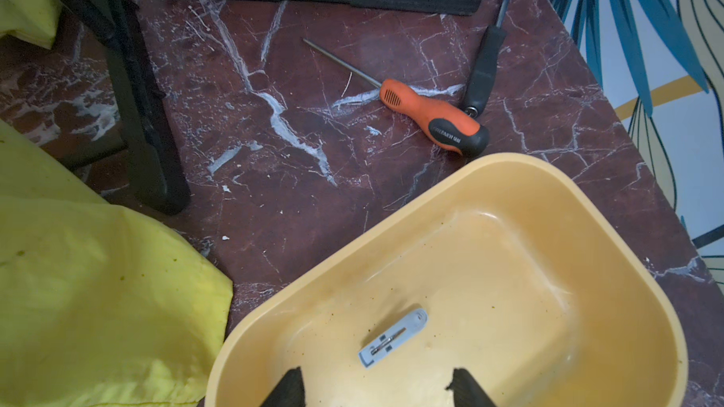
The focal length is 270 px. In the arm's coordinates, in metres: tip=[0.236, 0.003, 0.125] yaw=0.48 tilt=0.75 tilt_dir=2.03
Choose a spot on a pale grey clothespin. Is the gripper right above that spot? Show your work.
Pale grey clothespin: at (392, 337)
Where the gripper would land: (374, 350)
Gap right in the image ≈ 0.013 m
Gap up in the image ≈ 0.008 m
Image right, in the arm's axes = (cos(yaw), sin(yaw)) = (cos(0.48), sin(0.48)) = (0.887, 0.462)
Image up, in the arm's axes = (-sin(yaw), cos(yaw)) = (-0.462, 0.887)
Move = gap right × image right + gap up × image up = 0.013 × (0.887, 0.462) + 0.008 × (-0.462, 0.887) = (0.008, 0.013) m
Goal = tip + move = (0.236, 0.003) + (0.008, 0.013) = (0.244, 0.016) m
Distance to move = √(0.008² + 0.013²) = 0.015 m
Lined up (within 0.02 m)? 0.015 < 0.02, so yes
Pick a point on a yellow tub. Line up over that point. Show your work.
Yellow tub: at (645, 309)
Where the gripper would land: (374, 350)
Gap right in the image ≈ 0.160 m
Gap up in the image ≈ 0.026 m
Image right, in the arm's axes = (cos(yaw), sin(yaw)) = (cos(0.48), sin(0.48)) = (0.887, 0.462)
Image up, in the arm's axes = (-sin(yaw), cos(yaw)) = (-0.462, 0.887)
Move = gap right × image right + gap up × image up = 0.160 × (0.887, 0.462) + 0.026 × (-0.462, 0.887) = (0.130, 0.097) m
Goal = tip + move = (0.236, 0.003) + (0.130, 0.097) = (0.366, 0.100) m
Distance to move = √(0.130² + 0.097²) = 0.162 m
Lined up already (within 0.02 m)? 0.162 ≥ 0.02, so no
